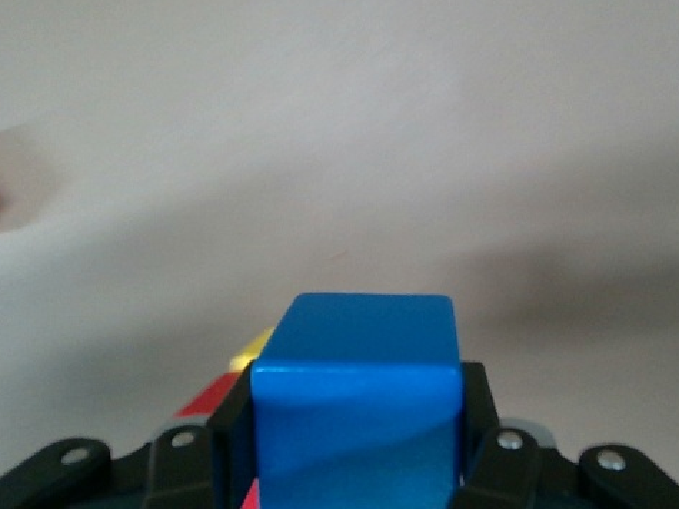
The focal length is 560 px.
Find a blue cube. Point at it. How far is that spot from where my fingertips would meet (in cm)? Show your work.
Where the fingertips would meet: at (368, 392), depth ≈ 16.4 cm
Blue cube: at (359, 371), depth ≈ 13.0 cm
Ahead = object depth − fingertip depth = 13.0 − 16.4 = -3.4 cm
Right of the fingertips ≈ 0.0 cm
Down from the fingertips ≈ -1.7 cm
Distance = √(ahead² + right² + down²) = √((-3.4)² + 0.0² + (-1.7)²) = 3.8 cm
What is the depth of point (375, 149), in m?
0.32
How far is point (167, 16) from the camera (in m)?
0.34
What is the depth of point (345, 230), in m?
0.33
